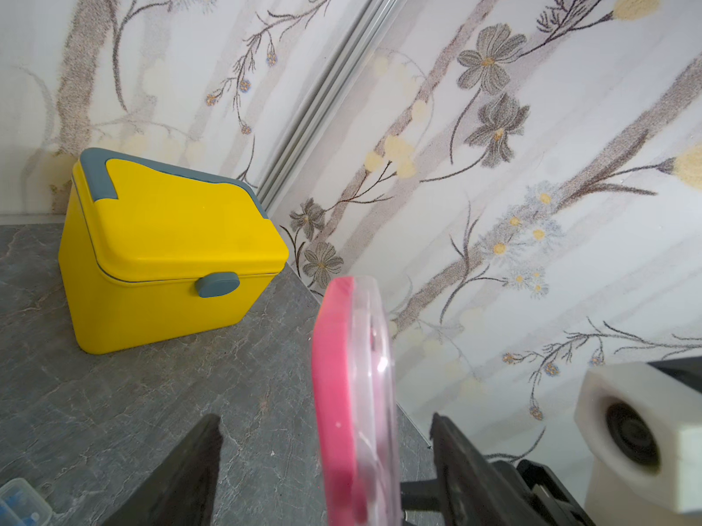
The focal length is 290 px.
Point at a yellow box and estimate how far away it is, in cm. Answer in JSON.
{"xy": [174, 249], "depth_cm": 27.0}
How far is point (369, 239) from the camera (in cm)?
62.0
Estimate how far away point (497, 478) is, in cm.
6.7
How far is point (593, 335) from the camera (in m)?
0.466
